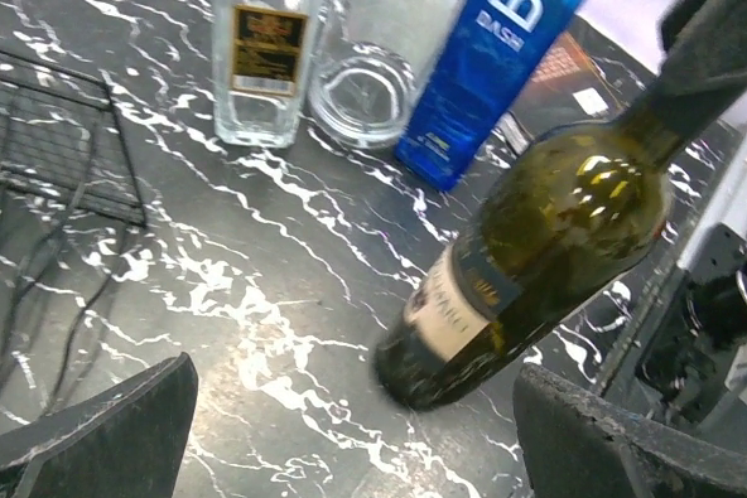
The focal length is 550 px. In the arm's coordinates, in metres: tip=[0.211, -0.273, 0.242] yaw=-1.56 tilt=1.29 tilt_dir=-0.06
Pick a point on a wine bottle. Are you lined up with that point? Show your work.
Wine bottle: at (567, 226)
Going straight down, the gripper lands at: (265, 468)
Offset right in the image: about 0.101 m
Offset up in the image: about 0.080 m
Image right, in the arm's axes = (cos(yaw), sin(yaw)) = (cos(-1.56), sin(-1.56)) = (0.011, -1.000)
Image up, in the arm's axes = (-sin(yaw), cos(yaw)) = (1.000, 0.011)
Move = offset right * image right + offset up * image up = 0.101 * (0.011, -1.000) + 0.080 * (1.000, 0.011) = (0.081, -0.100) m
New position = tip + move = (0.211, -0.273) + (0.081, -0.100) = (0.292, -0.373) m
Length of the move = sqrt(0.081^2 + (-0.100)^2) = 0.129 m
Lined up (within 0.02 m)? 0.129 >= 0.02, so no
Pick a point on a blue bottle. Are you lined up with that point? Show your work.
Blue bottle: at (504, 32)
Going straight down, the gripper lands at: (265, 468)
Offset right in the image: about 0.109 m
Offset up in the image: about 0.239 m
Image right, in the arm's axes = (cos(yaw), sin(yaw)) = (cos(-1.56), sin(-1.56)) = (0.011, -1.000)
Image up, in the arm's axes = (-sin(yaw), cos(yaw)) = (1.000, 0.011)
Move = offset right * image right + offset up * image up = 0.109 * (0.011, -1.000) + 0.239 * (1.000, 0.011) = (0.240, -0.106) m
New position = tip + move = (0.211, -0.273) + (0.240, -0.106) = (0.451, -0.379) m
Length of the move = sqrt(0.240^2 + (-0.106)^2) = 0.262 m
Lined up (within 0.02 m)? 0.262 >= 0.02, so no
